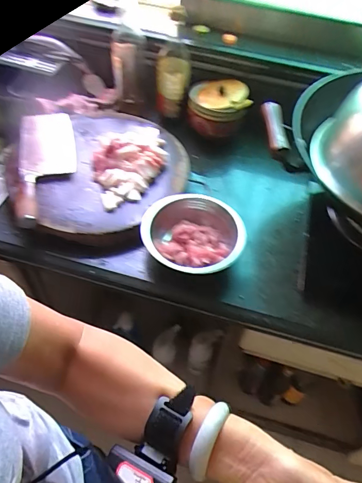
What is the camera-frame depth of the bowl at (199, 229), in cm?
65.2
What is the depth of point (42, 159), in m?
0.696
